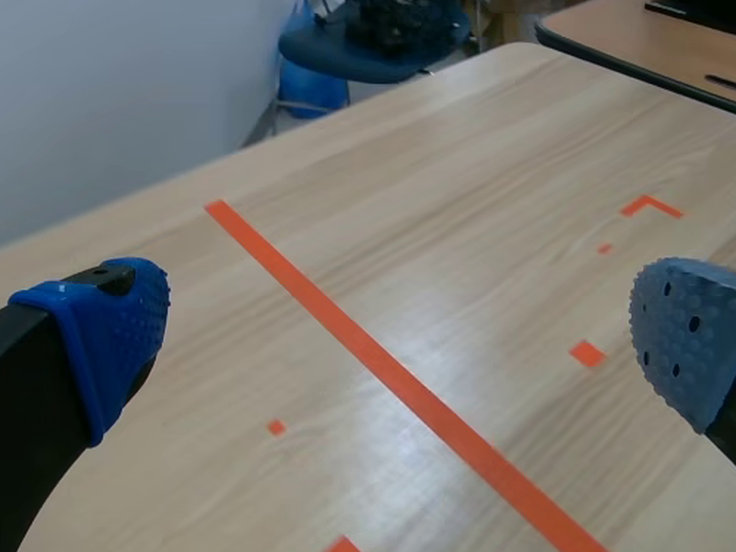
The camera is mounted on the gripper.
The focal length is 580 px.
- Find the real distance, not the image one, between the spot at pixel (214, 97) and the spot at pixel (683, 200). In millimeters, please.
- 1313 mm
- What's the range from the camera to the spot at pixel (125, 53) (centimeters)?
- 124 cm
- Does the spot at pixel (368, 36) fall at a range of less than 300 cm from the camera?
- yes
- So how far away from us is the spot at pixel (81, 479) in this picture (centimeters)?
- 33 cm
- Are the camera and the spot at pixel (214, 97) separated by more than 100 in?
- no
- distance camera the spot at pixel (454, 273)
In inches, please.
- 18 in
